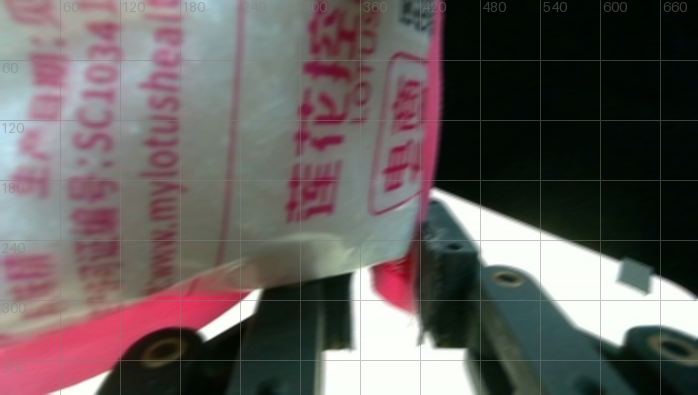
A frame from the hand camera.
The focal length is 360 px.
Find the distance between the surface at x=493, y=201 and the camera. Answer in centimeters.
46.8
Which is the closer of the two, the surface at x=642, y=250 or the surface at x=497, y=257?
surface at x=497, y=257
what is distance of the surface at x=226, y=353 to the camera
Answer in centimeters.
6.4
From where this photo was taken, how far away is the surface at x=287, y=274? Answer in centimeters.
7.0
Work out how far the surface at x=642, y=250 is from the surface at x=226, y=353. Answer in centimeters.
45.4
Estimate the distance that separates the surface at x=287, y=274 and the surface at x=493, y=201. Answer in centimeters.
44.5
